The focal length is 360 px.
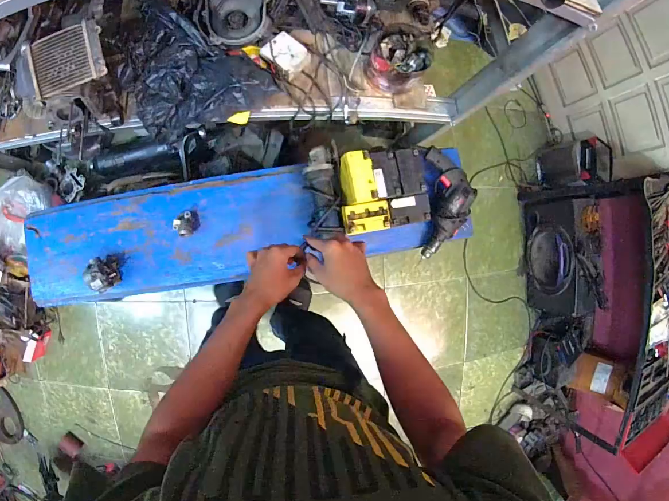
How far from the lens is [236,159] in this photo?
3.715 feet

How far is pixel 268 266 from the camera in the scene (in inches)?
20.75

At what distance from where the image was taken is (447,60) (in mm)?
1481

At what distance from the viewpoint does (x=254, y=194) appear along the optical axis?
0.850 m

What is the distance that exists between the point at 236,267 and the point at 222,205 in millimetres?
160

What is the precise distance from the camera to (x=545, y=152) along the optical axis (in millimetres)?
1580

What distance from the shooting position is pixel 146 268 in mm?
811

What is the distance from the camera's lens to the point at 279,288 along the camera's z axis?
1.703ft

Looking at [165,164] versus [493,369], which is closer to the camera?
[165,164]

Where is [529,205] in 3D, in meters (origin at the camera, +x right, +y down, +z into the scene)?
(0.930, -0.193, 1.475)

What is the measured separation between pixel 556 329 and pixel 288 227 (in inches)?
52.96

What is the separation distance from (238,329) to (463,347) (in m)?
1.324

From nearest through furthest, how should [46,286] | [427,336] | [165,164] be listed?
[46,286]
[165,164]
[427,336]

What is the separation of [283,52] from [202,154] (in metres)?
0.503

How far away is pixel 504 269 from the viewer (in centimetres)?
156.3

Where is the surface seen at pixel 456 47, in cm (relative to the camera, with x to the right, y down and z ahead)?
(64.8, -97.1, 146.3)

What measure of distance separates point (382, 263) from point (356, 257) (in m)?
0.874

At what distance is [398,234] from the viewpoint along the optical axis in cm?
88.1

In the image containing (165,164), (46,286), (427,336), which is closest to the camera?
(46,286)

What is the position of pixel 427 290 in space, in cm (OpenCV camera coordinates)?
(40.0, 16.9, 147.6)

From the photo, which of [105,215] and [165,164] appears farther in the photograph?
[165,164]

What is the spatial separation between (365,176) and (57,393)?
5.174 ft
